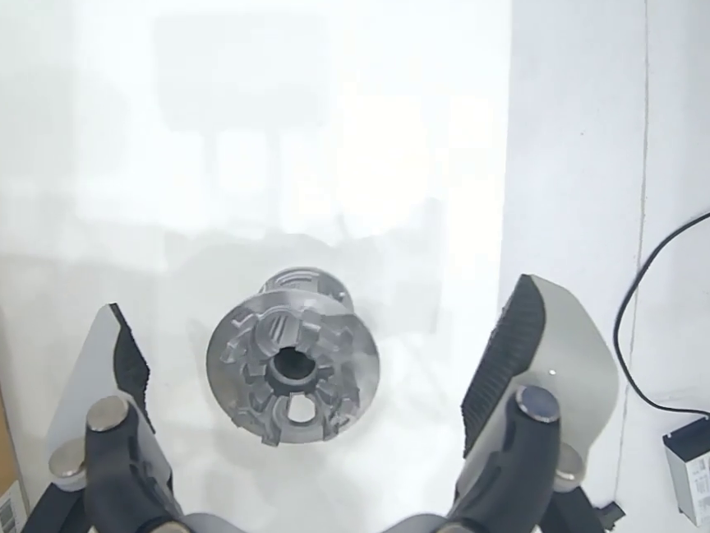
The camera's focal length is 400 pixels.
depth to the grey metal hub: 12.5 centimeters.
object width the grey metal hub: 5.3 centimeters.
